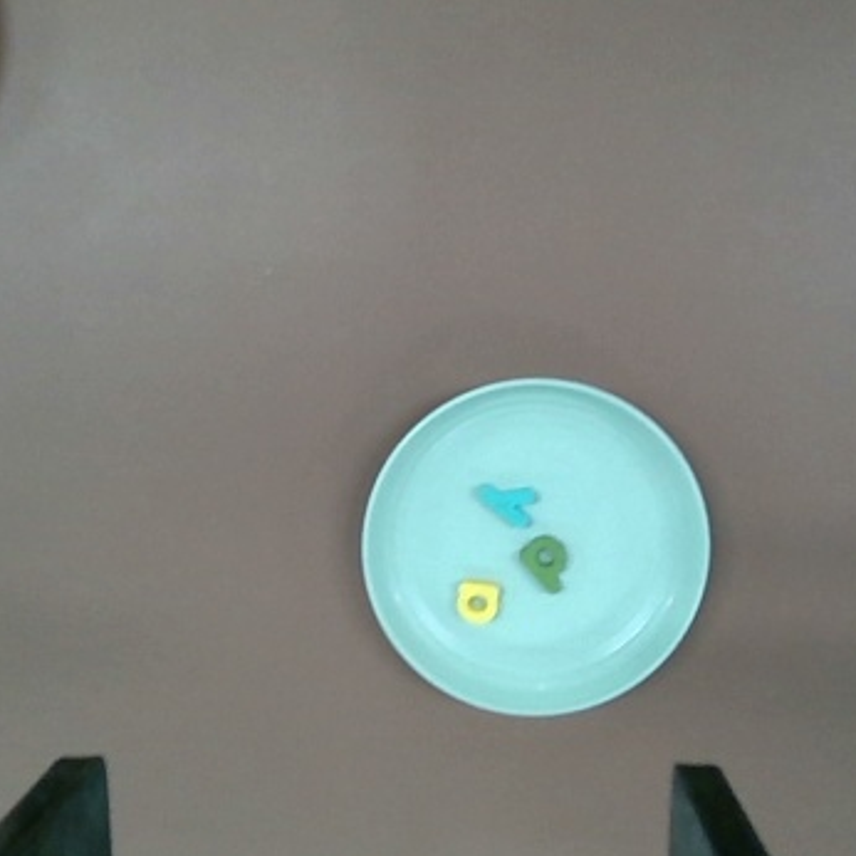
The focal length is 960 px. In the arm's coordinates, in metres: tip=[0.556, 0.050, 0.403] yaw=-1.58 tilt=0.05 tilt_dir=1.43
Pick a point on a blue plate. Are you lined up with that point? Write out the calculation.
Blue plate: at (523, 468)
Going straight down, the gripper lands at: (473, 463)
Error right in the image ≈ 0.029 m
Error up in the image ≈ -0.004 m
Image right, in the arm's axes = (cos(yaw), sin(yaw)) = (cos(-1.58), sin(-1.58)) = (-0.009, -1.000)
Image up, in the arm's axes = (-sin(yaw), cos(yaw)) = (1.000, -0.009)
Move = error right × image right + error up × image up = 0.029 × (-0.009, -1.000) + (-0.004) × (1.000, -0.009) = (-0.004, -0.029) m
Goal = tip + move = (0.556, 0.050) + (-0.004, -0.029) = (0.552, 0.021) m
Length of the move = √((-0.004)² + (-0.029)²) = 0.029 m
Lined up (within 0.02 m)? 0.029 ≥ 0.02, so no
